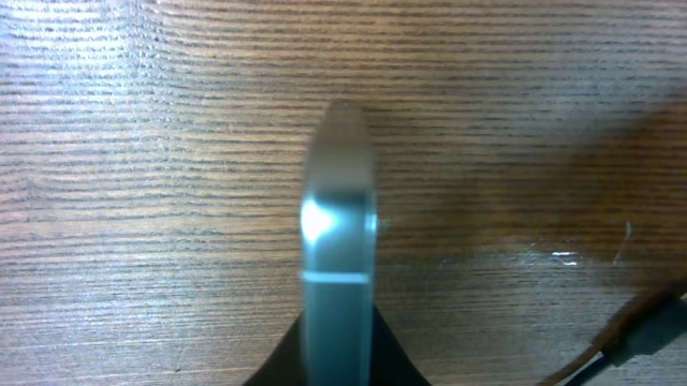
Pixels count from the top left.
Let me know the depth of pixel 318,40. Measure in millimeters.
Approximately 94 millimeters.
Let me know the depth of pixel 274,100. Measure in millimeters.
Approximately 97 millimeters.
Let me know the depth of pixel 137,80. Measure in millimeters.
Approximately 93 millimeters.
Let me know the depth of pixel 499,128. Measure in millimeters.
Approximately 105 millimeters.
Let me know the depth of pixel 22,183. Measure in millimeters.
Approximately 100 millimeters.
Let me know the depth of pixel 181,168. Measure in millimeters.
Approximately 102 millimeters.
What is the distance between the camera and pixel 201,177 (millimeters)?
Depth: 103 millimeters.
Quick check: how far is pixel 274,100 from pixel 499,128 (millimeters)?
Just about 67 millimeters.
